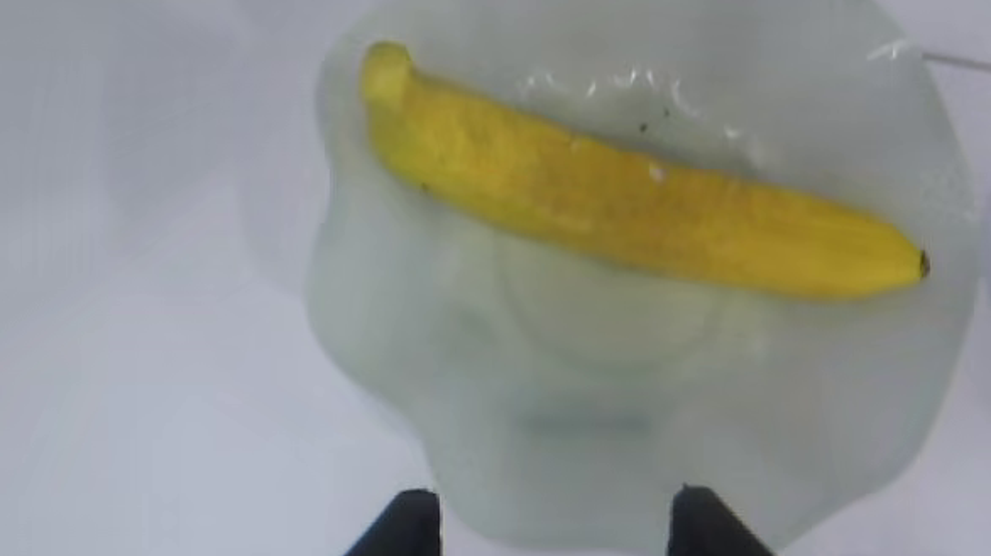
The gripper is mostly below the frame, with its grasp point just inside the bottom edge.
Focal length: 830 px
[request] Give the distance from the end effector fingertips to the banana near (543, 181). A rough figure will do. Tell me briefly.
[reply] Estimated at 179 millimeters.
